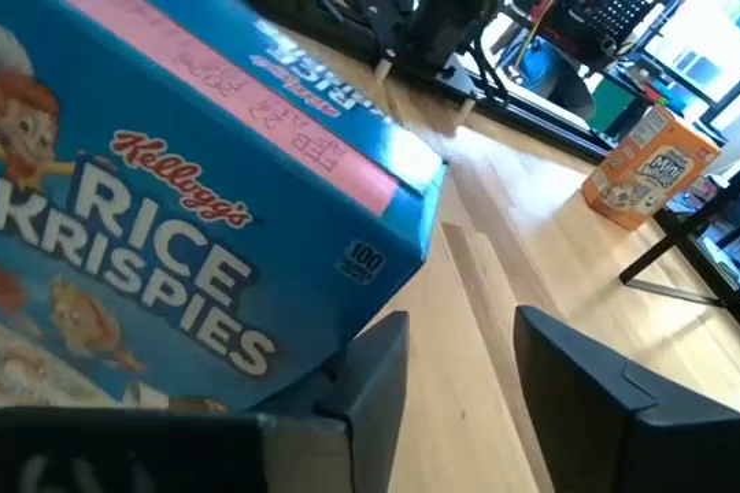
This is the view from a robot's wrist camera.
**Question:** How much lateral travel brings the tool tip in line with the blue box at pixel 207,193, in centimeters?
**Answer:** left: 4.7 centimeters

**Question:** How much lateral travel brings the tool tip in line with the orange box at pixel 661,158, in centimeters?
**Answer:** right: 24.4 centimeters

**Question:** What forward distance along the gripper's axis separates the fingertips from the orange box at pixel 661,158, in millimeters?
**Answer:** 369 millimeters

